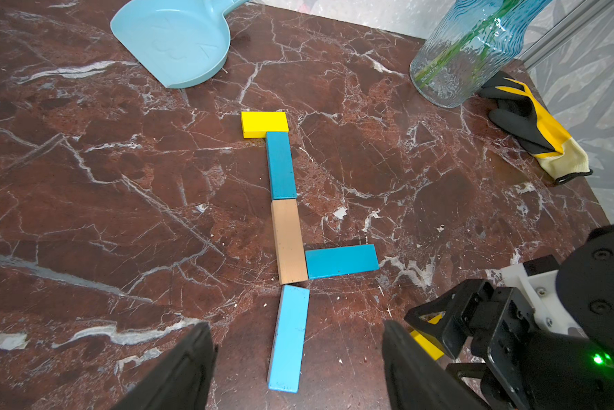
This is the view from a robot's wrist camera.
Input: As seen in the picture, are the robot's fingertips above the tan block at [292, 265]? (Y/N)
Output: N.
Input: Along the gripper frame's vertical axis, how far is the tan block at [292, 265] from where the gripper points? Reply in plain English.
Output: The TCP, moving up or down in the tool frame to center on the tan block at [292, 265], needs to go 8.6 cm down.
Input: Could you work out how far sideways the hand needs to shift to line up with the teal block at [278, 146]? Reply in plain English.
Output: Taken left-right from the claw, the teal block at [278, 146] is located 2.3 cm to the left.
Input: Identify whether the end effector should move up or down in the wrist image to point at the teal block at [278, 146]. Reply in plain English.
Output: To be aimed dead at the teal block at [278, 146], I should move in my camera view up.
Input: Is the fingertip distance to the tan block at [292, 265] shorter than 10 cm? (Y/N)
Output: N.
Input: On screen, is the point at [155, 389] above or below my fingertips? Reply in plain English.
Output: In the image, the point at [155, 389] is below the fingertips.
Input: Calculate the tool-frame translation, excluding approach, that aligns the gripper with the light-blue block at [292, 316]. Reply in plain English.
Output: The alignment correction needed for the light-blue block at [292, 316] in gripper coordinates is 0.4 cm to the left and 11.7 cm down.
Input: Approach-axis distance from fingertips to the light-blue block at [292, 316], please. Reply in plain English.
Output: Projected onto the approach axis, the distance from the fingertips to the light-blue block at [292, 316] comes to 10.1 cm.
